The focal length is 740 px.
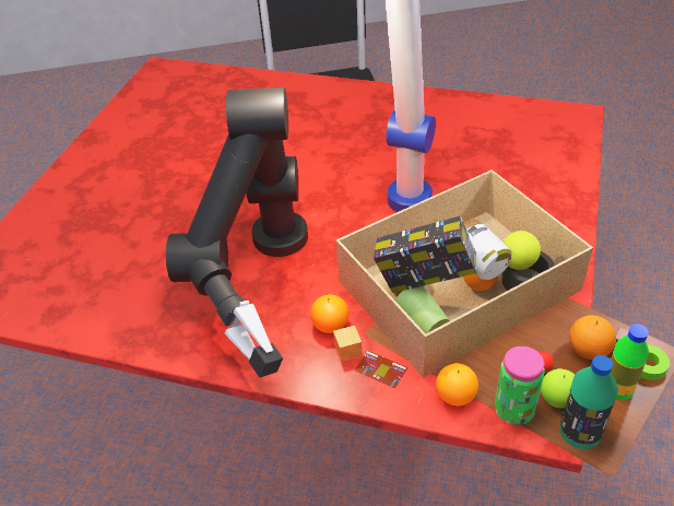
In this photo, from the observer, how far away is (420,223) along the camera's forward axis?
1.581 m

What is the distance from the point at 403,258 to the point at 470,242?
0.428ft

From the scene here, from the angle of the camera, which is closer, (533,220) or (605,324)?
(605,324)

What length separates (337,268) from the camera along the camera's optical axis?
1.586 meters

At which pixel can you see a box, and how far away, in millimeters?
(426,255), 1347 millimeters

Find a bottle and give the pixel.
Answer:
(629,361)

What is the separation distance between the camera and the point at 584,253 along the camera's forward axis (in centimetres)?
141.7

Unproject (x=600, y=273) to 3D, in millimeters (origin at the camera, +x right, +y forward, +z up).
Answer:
(1003, 2804, -79)

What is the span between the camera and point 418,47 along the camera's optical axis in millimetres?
1390

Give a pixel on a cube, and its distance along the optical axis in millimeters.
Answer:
(265, 361), 1283 millimeters

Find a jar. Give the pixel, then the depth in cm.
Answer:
[519,385], 120.2 cm

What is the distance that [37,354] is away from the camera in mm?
2655

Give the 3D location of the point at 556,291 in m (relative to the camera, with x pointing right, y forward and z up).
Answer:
(0.432, 1.448, -0.075)

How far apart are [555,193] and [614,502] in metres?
1.005

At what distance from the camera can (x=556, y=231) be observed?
4.901 feet

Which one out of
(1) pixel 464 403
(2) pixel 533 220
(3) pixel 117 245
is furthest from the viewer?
(3) pixel 117 245

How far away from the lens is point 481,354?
1400mm

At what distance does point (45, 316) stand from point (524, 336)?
976mm

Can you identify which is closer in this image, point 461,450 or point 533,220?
point 533,220

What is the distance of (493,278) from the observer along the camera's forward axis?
1437mm

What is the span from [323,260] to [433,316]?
0.324 metres
